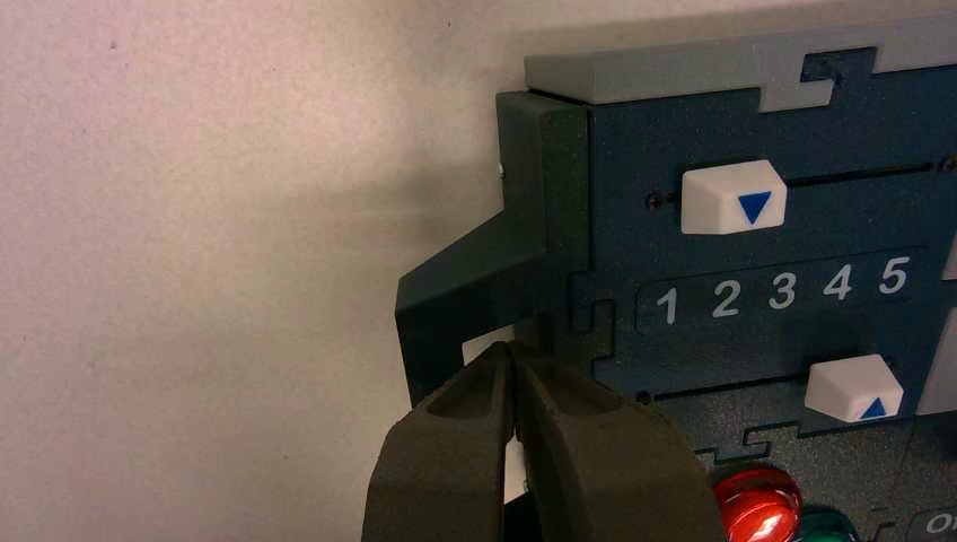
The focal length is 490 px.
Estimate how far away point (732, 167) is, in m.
0.093
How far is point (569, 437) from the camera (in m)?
0.081
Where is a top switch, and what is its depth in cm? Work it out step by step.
Pixel: (732, 194)
Edge pixels: (727, 165), (737, 232)
Size in the image = sqrt((737 - 727)^2 + (232 - 165)^2) = 68 px
Actual size: about 1.3 cm
Distance from the camera = focal length * actual size / size in the image = 490 * 1.3 / 68 = 9.4 cm
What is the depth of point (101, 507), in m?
0.233
